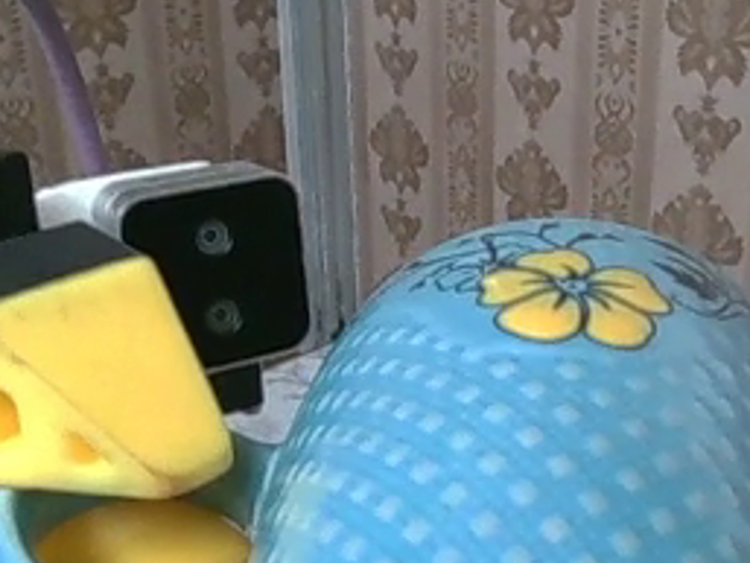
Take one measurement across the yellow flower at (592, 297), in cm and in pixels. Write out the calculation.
Real size ≈ 2.3 cm
Edges: (479, 289), (668, 304)
Size in pixels = √((668 − 479)² + (304 − 289)²) = 190 px
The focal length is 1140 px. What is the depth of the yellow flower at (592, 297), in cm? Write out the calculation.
Depth = focal length × real size ÷ size in pixels = 1140 × 2.3 ÷ 190 = 13.8 cm
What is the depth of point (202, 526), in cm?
16.8
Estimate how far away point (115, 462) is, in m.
0.152
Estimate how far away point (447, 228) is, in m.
0.894
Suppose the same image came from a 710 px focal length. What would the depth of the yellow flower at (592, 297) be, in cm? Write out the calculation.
Depth = focal length × real size ÷ size in pixels = 710 × 2.3 ÷ 190 = 8.6 cm
